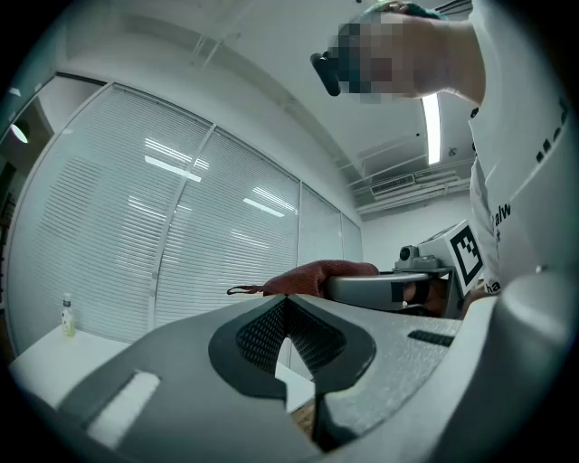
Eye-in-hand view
<question>Need to know the nearer one: the point at (x=355, y=165) or the point at (x=186, y=271).</question>
<answer>point at (x=186, y=271)</answer>
<question>Which of these two is further from the camera: the point at (x=340, y=249), the point at (x=345, y=278)?</question>
<answer>point at (x=340, y=249)</answer>
<question>how far apart the point at (x=345, y=278) and the point at (x=340, y=249)
Measure in meters. Digits only.</question>
<answer>2.03</answer>
<question>How far does the camera sit from the point at (x=321, y=107), in meters? Digits only.</question>
<answer>1.51</answer>
